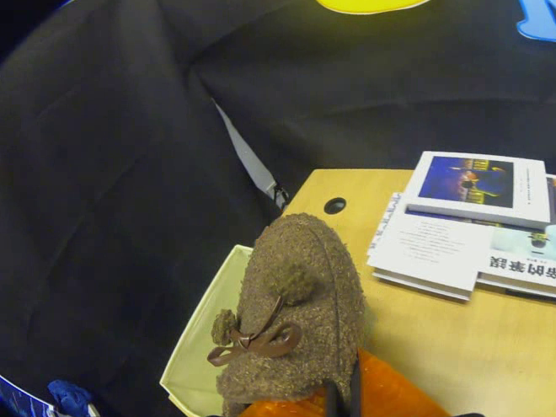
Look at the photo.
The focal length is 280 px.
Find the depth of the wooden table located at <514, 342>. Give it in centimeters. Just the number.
23.0
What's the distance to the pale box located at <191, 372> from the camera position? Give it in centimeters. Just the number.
33.7
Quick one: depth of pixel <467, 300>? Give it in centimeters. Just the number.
29.5
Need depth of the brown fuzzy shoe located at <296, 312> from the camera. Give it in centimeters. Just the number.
11.9
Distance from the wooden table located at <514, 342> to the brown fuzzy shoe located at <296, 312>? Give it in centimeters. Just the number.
36.1
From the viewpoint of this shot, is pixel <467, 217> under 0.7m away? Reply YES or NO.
YES
